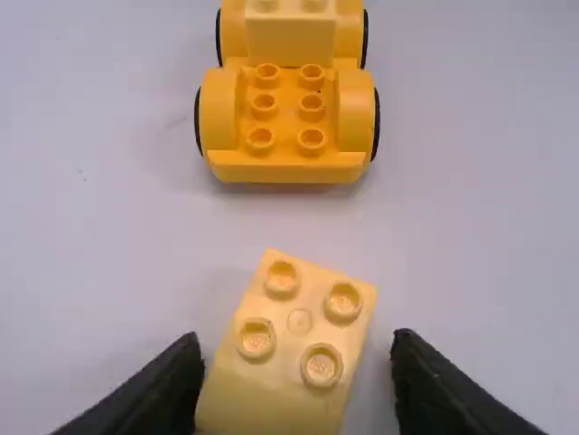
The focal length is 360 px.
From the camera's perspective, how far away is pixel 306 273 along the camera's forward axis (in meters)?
0.093

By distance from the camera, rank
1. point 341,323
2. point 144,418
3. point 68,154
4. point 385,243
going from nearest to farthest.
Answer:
point 144,418
point 341,323
point 385,243
point 68,154

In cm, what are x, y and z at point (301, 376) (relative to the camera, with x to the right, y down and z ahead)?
(0.3, 3.6, 8.0)

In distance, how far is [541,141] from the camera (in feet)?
0.472

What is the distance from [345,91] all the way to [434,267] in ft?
0.208

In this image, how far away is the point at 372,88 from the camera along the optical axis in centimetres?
11.0

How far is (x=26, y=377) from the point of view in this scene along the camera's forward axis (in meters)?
0.100

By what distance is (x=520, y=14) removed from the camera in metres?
0.190

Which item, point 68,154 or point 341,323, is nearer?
point 341,323

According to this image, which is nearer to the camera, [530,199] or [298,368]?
[298,368]

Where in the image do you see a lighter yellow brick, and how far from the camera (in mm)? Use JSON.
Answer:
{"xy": [290, 38], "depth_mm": 125}

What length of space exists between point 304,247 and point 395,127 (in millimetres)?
68

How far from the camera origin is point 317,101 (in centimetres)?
11.9

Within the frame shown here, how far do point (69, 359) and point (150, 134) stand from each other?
87 mm

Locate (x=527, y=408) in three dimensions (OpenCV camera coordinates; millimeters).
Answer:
(65, 52, 94)

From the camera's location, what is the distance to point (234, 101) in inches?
4.36

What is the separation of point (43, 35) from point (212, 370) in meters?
0.193

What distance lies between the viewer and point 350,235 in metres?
0.122
